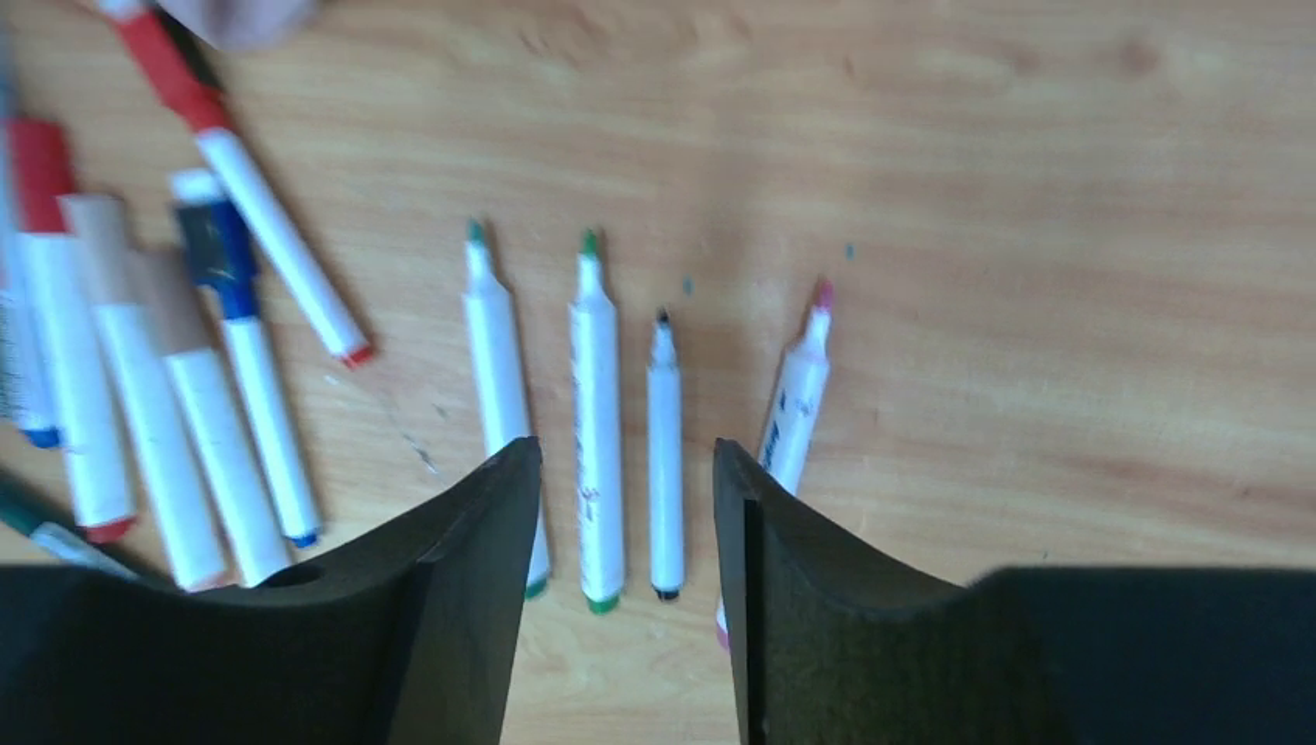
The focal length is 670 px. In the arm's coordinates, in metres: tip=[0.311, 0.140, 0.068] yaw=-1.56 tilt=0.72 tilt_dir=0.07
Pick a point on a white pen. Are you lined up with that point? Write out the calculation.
White pen: pixel (664, 371)
Going straight down, the gripper lands at: (640, 411)
Gap right in the picture ~ 0.007 m
Gap up in the picture ~ 0.013 m
Picture right, in the arm's axes = (cos(yaw), sin(yaw)) = (cos(-1.56), sin(-1.56)) = (0.011, -1.000)
Picture up, in the arm's axes = (-sin(yaw), cos(yaw)) = (1.000, 0.011)
Move = gap right * picture right + gap up * picture up = 0.007 * (0.011, -1.000) + 0.013 * (1.000, 0.011) = (0.013, -0.007) m
New position = tip + move = (0.311, 0.140) + (0.013, -0.007) = (0.324, 0.133) m
Length of the move = sqrt(0.013**2 + (-0.007)**2) = 0.015 m
Lined up (within 0.02 m)? 0.015 < 0.02, so yes
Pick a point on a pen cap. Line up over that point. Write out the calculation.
Pen cap: pixel (93, 210)
Going straight down, the gripper lands at: (640, 411)
Gap right in the picture ~ -0.151 m
Gap up in the picture ~ 0.058 m
Picture right, in the arm's axes = (cos(yaw), sin(yaw)) = (cos(-1.56), sin(-1.56)) = (0.011, -1.000)
Picture up, in the arm's axes = (-sin(yaw), cos(yaw)) = (1.000, 0.011)
Move = gap right * picture right + gap up * picture up = -0.151 * (0.011, -1.000) + 0.058 * (1.000, 0.011) = (0.056, 0.152) m
New position = tip + move = (0.311, 0.140) + (0.056, 0.152) = (0.367, 0.292) m
Length of the move = sqrt(0.056**2 + 0.152**2) = 0.162 m
Lined up already (within 0.02 m)? 0.162 >= 0.02, so no
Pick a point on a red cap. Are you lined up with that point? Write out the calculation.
Red cap: pixel (39, 146)
Going straight down, the gripper lands at: (640, 411)
Gap right in the picture ~ -0.164 m
Gap up in the picture ~ 0.075 m
Picture right, in the arm's axes = (cos(yaw), sin(yaw)) = (cos(-1.56), sin(-1.56)) = (0.011, -1.000)
Picture up, in the arm's axes = (-sin(yaw), cos(yaw)) = (1.000, 0.011)
Move = gap right * picture right + gap up * picture up = -0.164 * (0.011, -1.000) + 0.075 * (1.000, 0.011) = (0.073, 0.165) m
New position = tip + move = (0.311, 0.140) + (0.073, 0.165) = (0.384, 0.305) m
Length of the move = sqrt(0.073**2 + 0.165**2) = 0.180 m
Lined up (within 0.02 m)? 0.180 >= 0.02, so no
